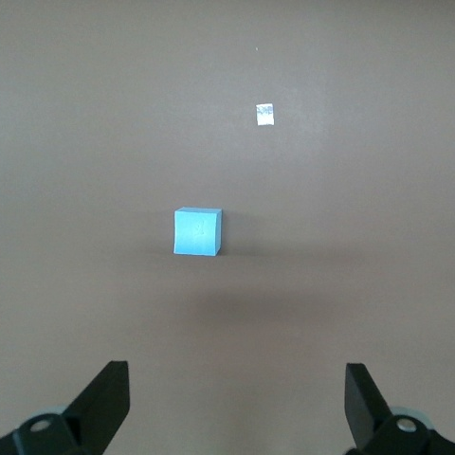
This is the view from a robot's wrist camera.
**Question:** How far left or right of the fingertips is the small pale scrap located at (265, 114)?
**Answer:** 1.6 cm right.

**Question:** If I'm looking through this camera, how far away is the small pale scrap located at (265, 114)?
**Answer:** 54.1 cm.

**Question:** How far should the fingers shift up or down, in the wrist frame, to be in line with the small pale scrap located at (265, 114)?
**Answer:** 20.1 cm up.

